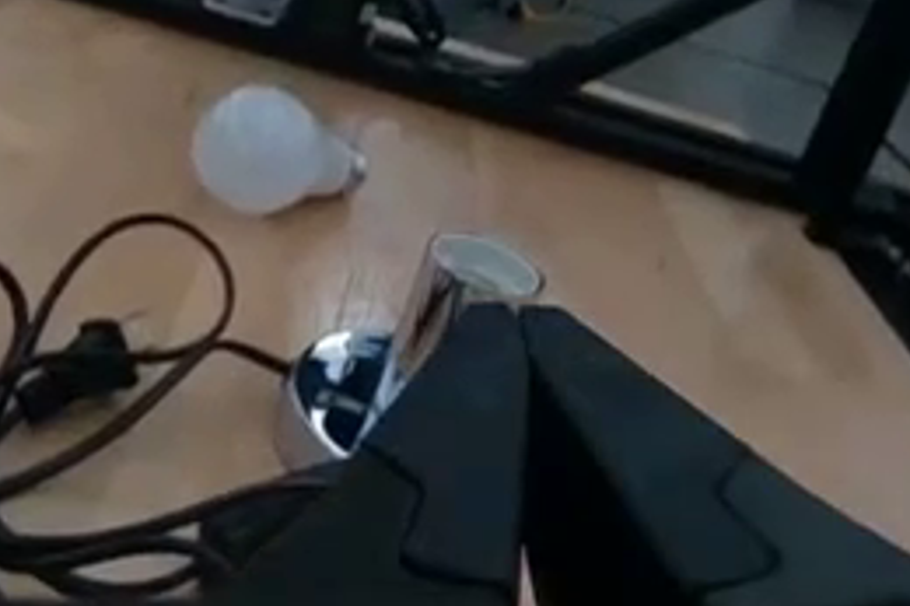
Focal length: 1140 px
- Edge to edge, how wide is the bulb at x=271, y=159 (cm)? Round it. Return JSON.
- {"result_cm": 6}
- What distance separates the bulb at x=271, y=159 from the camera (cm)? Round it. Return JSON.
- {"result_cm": 52}
